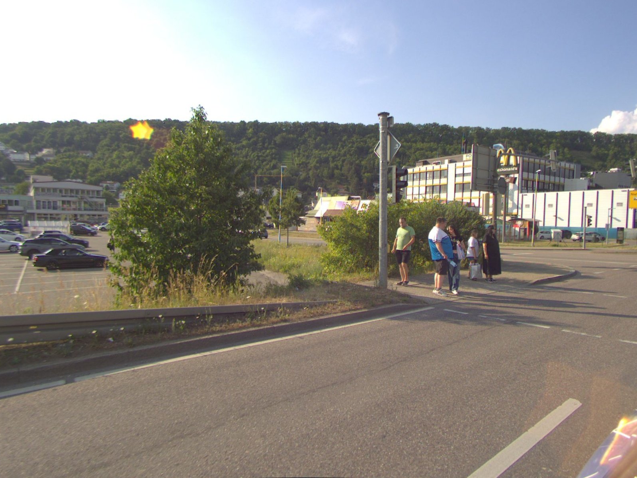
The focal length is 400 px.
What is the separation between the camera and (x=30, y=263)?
27080mm

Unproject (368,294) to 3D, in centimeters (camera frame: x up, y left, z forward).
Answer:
(-109, -102, 808)

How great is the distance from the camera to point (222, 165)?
954 centimetres

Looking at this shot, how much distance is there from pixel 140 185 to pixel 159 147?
968 mm

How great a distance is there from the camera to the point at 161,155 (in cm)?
915

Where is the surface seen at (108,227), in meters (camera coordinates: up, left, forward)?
(0.27, 5.10, 9.45)

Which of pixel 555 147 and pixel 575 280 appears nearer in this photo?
pixel 575 280

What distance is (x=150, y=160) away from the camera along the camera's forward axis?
29.9ft

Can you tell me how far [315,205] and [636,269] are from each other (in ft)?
207

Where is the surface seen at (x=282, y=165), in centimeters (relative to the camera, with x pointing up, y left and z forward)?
(718, 367, 3996)

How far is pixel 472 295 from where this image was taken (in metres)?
9.57

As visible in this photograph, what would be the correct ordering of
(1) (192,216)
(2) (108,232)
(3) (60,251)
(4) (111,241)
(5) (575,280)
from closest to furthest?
(4) (111,241), (2) (108,232), (1) (192,216), (5) (575,280), (3) (60,251)

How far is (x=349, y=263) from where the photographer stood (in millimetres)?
12271

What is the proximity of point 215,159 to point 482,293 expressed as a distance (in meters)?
7.32

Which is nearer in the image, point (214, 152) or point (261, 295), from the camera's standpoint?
point (261, 295)

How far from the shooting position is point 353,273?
461 inches

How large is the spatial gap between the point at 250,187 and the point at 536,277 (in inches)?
356

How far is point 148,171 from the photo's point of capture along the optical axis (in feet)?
29.2

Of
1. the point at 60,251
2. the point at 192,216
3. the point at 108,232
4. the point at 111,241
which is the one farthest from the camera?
the point at 60,251

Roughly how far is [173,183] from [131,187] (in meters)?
0.99

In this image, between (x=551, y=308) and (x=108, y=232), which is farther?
(x=108, y=232)

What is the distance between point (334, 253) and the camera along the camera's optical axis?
12779 mm

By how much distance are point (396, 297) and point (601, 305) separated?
14.4 feet
